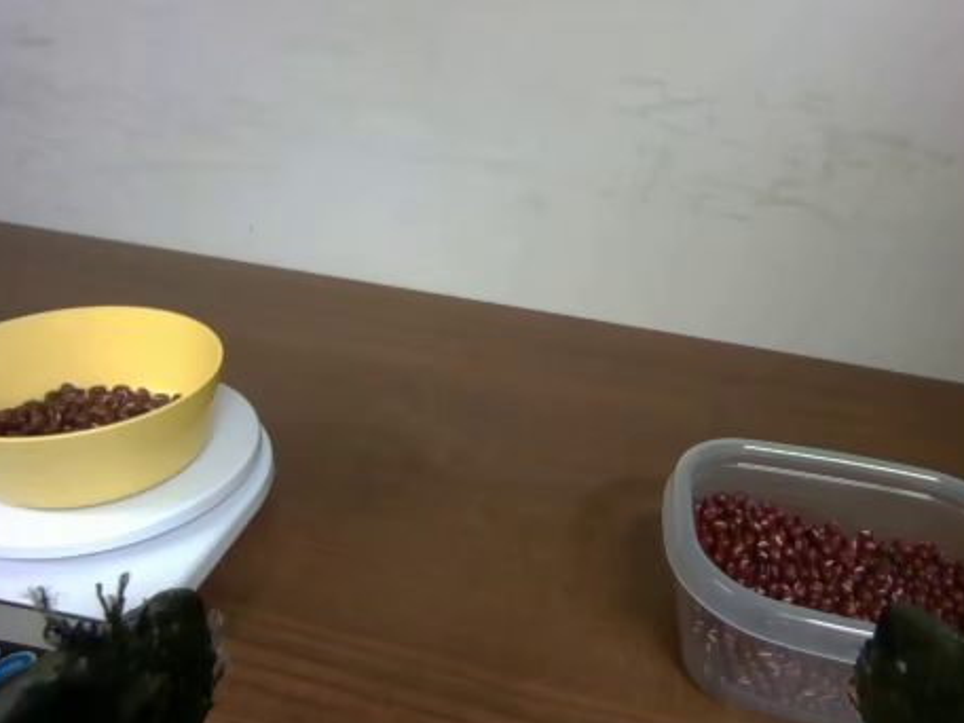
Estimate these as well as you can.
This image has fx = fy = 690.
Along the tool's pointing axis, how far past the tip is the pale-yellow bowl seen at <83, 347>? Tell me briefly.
About 25.1 cm along the axis.
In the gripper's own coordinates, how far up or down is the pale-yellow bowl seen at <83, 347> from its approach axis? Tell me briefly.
It's 5.9 cm down.
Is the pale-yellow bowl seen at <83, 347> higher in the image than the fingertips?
Yes.
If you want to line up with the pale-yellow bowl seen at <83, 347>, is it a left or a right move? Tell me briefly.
Should be left.
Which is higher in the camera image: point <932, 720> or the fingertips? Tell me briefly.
In the camera image, the fingertips appear higher than point <932, 720>.
